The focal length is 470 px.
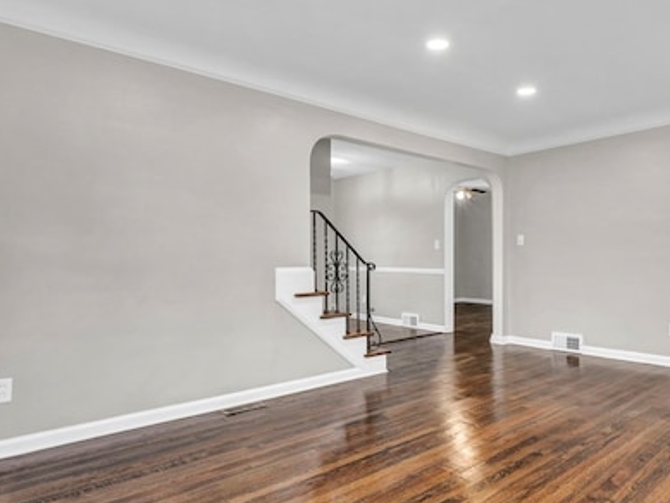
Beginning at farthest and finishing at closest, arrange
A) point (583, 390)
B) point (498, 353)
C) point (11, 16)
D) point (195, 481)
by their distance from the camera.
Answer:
point (498, 353)
point (583, 390)
point (11, 16)
point (195, 481)

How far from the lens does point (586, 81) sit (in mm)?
3685

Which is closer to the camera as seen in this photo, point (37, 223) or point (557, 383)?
point (37, 223)

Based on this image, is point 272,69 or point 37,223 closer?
point 37,223

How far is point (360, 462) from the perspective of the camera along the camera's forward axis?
2476 millimetres

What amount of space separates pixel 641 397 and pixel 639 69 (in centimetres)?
256

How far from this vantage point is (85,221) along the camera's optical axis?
3146 mm

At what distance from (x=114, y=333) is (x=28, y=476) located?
34.6 inches

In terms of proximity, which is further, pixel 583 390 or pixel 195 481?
pixel 583 390

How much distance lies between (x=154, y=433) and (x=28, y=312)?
1013 millimetres

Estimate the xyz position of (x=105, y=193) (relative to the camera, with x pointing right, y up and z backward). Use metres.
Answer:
(-1.40, 0.36, -3.22)

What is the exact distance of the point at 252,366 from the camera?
12.2 feet

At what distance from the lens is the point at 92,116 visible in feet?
10.5

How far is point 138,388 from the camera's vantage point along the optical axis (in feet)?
10.7

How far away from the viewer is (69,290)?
3.08 metres

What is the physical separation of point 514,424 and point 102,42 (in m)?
3.59

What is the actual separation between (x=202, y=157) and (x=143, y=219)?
613 millimetres

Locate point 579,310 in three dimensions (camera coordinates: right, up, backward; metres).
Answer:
(2.84, -0.69, -5.03)

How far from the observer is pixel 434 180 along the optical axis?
6.92m

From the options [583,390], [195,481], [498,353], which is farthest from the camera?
[498,353]

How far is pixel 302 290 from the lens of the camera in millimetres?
3992

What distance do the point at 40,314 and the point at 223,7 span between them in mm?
2082

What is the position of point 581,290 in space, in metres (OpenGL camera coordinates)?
(2.86, -0.45, -5.02)
